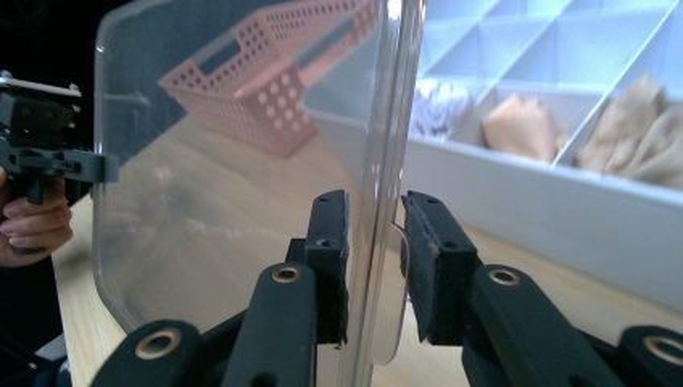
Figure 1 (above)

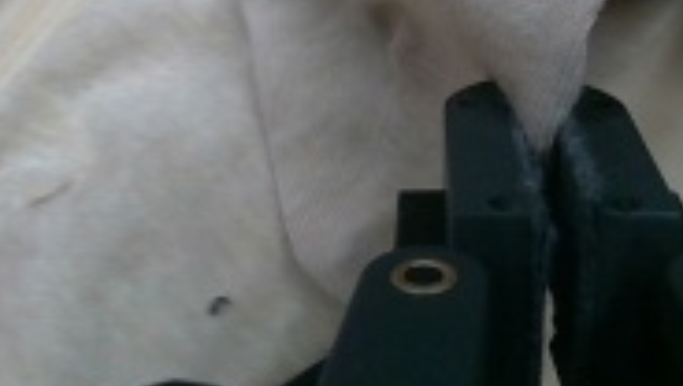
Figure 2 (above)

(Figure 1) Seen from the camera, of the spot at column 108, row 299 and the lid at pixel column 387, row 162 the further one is the spot at column 108, row 299.
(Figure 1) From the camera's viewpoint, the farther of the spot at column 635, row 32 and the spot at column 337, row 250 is the spot at column 635, row 32.
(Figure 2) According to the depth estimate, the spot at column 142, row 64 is 15.7 centimetres from the camera.
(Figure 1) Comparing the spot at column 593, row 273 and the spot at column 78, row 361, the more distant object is the spot at column 78, row 361.
